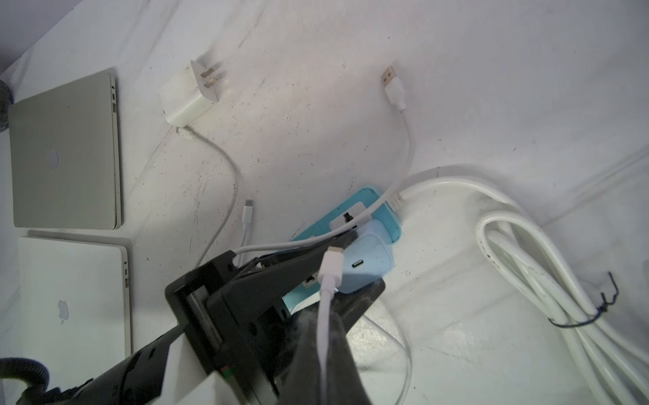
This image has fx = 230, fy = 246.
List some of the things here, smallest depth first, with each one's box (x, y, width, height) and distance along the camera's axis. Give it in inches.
1. white charging cable: [234, 66, 181, 188]; 8.0 in
2. white power adapter: [159, 61, 59, 67]; 10.0 in
3. white charging cable: [235, 199, 19, 68]; 10.1 in
4. white charging cable: [176, 127, 63, 140]; 11.2 in
5. silver laptop: [19, 237, 112, 153]; 14.4 in

